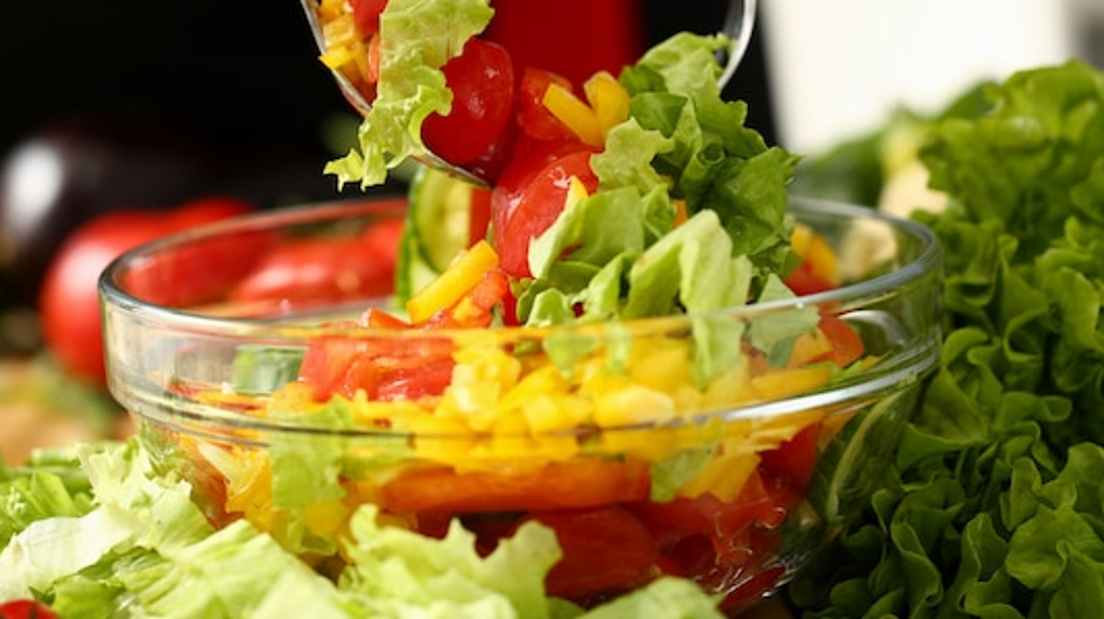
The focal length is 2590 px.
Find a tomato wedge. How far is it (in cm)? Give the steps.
Position in the image: (599, 551)
Edge pixels: (523, 520), (657, 555)
Apparent size = √((657 - 523)² + (555 - 520)²) = 138 px
Physical size ≈ 3.1 cm
Depth = focal length × physical size / apparent size = 2590 × 3.1 / 138 = 58.2 cm
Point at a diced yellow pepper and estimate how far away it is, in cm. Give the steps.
Position in the image: (452, 282)
Edge pixels: (411, 317), (494, 249)
Apparent size = √((494 - 411)² + (317 - 249)²) = 107 px
Physical size ≈ 2.6 cm
Depth = focal length × physical size / apparent size = 2590 × 2.6 / 107 = 62.9 cm
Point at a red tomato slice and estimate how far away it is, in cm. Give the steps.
Position in the image: (518, 487)
Edge pixels: (384, 495), (647, 479)
Apparent size = √((647 - 384)² + (495 - 479)²) = 263 px
Physical size ≈ 5.8 cm
Depth = focal length × physical size / apparent size = 2590 × 5.8 / 263 = 57.1 cm
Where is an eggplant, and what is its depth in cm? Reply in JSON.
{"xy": [121, 181], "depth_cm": 109.5}
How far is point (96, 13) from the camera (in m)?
1.20
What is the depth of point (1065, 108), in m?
0.75
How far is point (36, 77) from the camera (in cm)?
121.5
